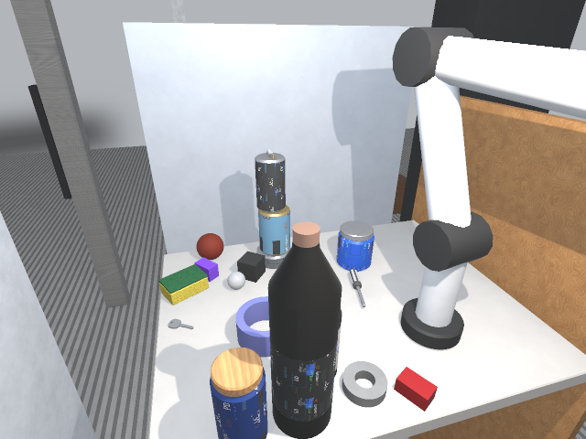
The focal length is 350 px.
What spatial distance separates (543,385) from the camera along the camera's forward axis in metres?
0.563

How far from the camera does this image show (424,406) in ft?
1.700

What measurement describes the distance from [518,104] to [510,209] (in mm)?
1460

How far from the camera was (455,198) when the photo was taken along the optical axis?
53.9 centimetres

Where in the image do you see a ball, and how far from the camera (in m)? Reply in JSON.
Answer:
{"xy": [210, 246], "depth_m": 0.836}

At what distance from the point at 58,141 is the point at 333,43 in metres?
1.209

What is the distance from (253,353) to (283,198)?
1.324 ft

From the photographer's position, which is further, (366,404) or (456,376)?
(456,376)

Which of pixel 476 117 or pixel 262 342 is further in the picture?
pixel 476 117

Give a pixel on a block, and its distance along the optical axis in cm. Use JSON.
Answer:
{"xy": [415, 388], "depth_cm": 52.7}

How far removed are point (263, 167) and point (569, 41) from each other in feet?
6.375

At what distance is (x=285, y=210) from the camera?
0.796 m

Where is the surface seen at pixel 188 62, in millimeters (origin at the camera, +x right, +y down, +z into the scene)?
(-255, -382, 847)

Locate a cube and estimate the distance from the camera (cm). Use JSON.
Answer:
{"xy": [252, 266], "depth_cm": 77.7}

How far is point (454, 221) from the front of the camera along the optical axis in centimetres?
54.4

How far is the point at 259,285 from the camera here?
0.785 m

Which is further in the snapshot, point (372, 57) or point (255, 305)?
point (372, 57)

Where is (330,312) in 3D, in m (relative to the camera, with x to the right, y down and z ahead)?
(0.042, 0.104, 0.391)

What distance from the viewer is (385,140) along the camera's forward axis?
1.091 meters

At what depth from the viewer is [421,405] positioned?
1.711 ft
